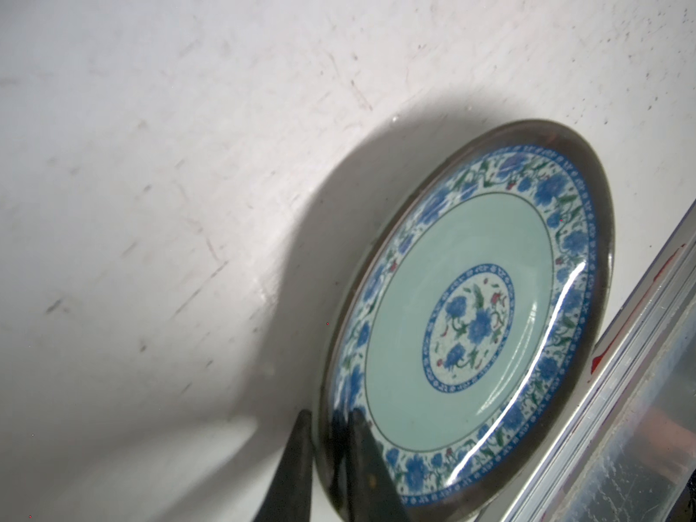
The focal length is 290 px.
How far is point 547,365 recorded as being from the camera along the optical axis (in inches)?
6.05

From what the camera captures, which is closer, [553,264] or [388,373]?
[388,373]

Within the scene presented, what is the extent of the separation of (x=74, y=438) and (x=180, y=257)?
0.152ft

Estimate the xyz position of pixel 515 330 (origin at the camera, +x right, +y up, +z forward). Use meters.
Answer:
(0.076, -0.030, 0.140)

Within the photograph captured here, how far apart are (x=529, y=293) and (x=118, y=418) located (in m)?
0.15

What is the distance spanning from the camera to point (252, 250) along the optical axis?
0.07 meters

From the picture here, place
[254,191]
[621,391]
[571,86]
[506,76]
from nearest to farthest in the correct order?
[254,191] < [506,76] < [571,86] < [621,391]

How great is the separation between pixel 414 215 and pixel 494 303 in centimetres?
6.4

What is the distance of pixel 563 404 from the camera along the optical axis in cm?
15.6

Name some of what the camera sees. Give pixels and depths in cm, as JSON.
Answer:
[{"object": "teal plate", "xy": [456, 316], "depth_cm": 11.8}]

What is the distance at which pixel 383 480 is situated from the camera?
0.07m

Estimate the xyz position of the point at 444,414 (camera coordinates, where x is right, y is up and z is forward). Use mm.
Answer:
(41, -62, 131)

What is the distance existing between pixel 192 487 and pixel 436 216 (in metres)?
0.11

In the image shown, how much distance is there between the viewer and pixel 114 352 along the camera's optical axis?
0.210 feet

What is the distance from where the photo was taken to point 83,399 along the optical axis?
0.208 ft

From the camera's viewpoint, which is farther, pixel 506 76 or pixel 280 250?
pixel 506 76

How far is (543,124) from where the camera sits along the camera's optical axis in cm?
9.6

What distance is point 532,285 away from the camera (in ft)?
0.45
